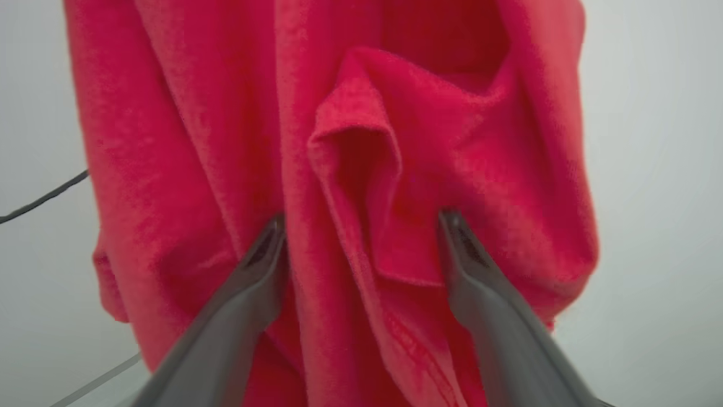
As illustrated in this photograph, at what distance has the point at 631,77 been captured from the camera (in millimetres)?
411

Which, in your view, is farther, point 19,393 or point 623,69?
point 19,393

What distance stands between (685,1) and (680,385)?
46.9 centimetres

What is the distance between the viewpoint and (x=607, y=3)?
0.402 metres

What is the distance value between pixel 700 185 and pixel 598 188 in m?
0.099

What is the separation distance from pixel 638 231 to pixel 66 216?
79.1 cm

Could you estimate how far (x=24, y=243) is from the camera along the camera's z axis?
0.498 m

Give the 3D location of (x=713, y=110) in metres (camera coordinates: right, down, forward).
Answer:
(0.368, -0.096, 0.374)

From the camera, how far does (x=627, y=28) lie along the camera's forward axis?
398mm

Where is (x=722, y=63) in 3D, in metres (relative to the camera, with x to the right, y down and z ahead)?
(0.363, -0.140, 0.358)

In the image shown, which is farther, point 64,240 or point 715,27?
point 64,240

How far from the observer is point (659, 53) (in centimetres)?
38.7

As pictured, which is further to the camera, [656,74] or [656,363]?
[656,363]

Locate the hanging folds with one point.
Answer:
(354,132)

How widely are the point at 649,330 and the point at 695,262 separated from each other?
112mm

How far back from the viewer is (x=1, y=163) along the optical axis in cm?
47.5

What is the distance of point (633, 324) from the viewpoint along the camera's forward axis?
486 millimetres

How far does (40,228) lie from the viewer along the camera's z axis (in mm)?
501
